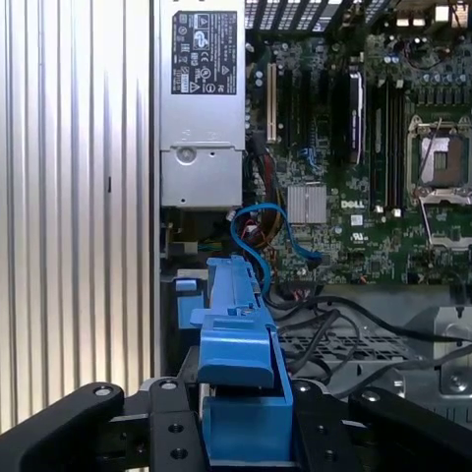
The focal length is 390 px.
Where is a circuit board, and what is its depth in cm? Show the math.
Position in the image: (371, 243)
Edge pixels: (379, 35), (379, 281)
Size in pixels = 281 - 35 = 246 px
Physical size: about 27.9 cm
Depth = focal length * physical size / size in pixels = 390 * 27.9 / 246 = 44.2 cm
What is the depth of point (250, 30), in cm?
42.8
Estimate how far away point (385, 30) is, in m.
0.430
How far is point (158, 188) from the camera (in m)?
0.296
